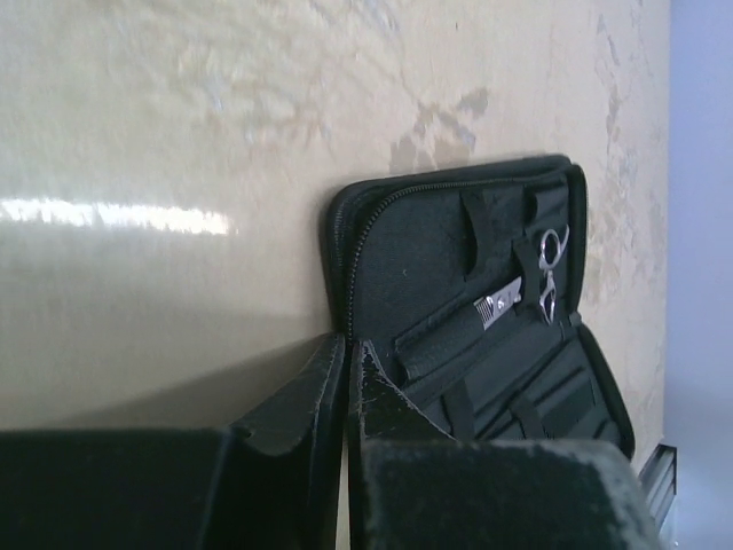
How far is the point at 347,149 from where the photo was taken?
15.6cm

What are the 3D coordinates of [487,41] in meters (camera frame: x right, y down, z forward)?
(0.059, -0.122, 0.229)

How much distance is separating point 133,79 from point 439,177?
116mm

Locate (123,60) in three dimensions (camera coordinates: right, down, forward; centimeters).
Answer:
(-5.8, -5.0, 10.2)

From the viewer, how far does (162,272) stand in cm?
10.9

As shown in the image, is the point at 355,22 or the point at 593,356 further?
the point at 593,356

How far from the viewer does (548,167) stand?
264mm

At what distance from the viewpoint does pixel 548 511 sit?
30mm

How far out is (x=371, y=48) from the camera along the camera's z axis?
6.46 inches

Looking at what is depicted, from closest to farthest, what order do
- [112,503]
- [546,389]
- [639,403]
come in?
1. [112,503]
2. [546,389]
3. [639,403]

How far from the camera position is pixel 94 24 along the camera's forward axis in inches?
3.83

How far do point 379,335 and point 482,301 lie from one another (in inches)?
2.67

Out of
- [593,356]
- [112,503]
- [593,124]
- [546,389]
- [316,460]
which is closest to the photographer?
[112,503]

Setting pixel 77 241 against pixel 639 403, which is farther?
pixel 639 403

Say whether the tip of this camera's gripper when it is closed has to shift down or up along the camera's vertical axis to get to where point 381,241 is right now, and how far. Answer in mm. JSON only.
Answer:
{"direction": "up", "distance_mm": 38}

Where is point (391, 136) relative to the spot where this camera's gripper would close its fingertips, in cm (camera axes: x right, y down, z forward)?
(1.5, -7.9, 2.5)

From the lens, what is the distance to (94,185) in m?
0.098

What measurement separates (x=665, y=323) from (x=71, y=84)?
2.373 feet

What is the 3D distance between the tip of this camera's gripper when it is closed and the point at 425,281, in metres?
0.049

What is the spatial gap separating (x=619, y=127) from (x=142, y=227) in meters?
0.448

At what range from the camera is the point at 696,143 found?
63.4 cm

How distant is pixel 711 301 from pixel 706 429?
0.186 meters

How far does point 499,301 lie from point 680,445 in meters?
0.643

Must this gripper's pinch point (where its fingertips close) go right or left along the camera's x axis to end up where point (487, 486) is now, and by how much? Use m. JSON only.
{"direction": "right", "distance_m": 0.016}

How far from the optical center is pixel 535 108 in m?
0.275

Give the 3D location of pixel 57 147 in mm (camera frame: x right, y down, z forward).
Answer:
(-66, -28, 93)

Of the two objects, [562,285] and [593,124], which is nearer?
[562,285]
